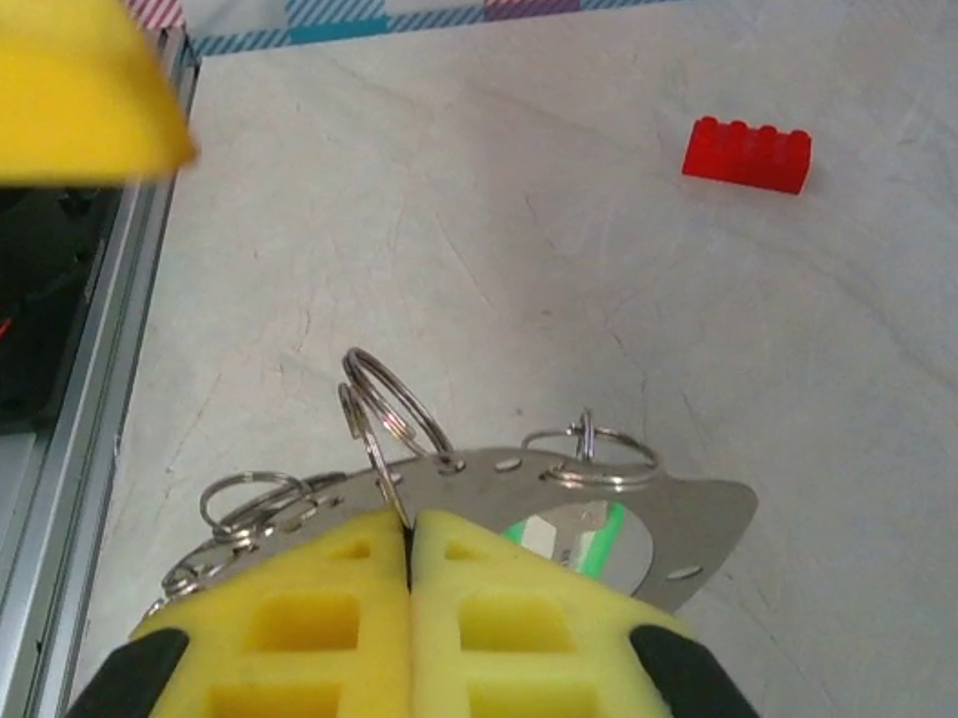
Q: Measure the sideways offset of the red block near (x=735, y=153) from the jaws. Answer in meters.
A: Maybe 0.187 m right.
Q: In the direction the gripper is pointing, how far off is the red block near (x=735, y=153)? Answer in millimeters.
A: 323 mm ahead.
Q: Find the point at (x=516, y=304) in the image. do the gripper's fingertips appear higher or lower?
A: The gripper's fingertips are lower in the image.
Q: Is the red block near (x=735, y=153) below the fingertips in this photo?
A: No.
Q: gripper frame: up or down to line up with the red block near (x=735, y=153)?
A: It's down in the gripper's frame.
